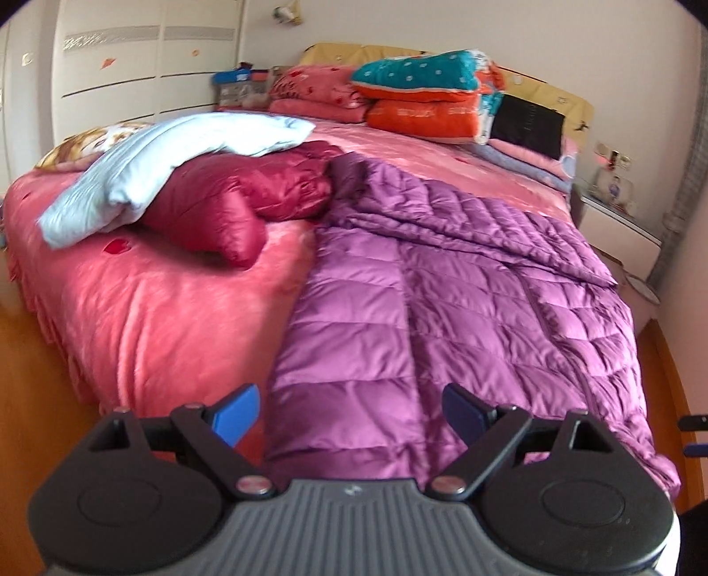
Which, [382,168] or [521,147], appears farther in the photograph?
[521,147]

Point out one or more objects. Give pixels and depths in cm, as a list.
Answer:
- bed [146,311]: 26.3 cm

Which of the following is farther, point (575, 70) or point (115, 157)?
point (575, 70)

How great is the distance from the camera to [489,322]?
0.974ft

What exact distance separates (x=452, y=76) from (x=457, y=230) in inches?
42.16

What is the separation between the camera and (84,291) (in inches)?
10.80

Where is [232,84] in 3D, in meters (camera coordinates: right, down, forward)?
(-0.862, -1.668, 1.895)

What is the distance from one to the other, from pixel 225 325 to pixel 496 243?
34.7 cm

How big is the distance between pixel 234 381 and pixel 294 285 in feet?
0.42

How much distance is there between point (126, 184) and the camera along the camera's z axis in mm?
251

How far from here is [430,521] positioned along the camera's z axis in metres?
0.05

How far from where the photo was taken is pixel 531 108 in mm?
1179

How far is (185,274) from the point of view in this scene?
1.006 feet

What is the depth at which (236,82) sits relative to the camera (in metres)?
1.87

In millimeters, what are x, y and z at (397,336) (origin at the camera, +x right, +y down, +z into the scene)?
(38, 19, 261)

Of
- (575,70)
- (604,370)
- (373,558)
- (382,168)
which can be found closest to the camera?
(373,558)

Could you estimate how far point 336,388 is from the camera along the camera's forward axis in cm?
19.4

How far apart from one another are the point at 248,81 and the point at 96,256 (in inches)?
89.20
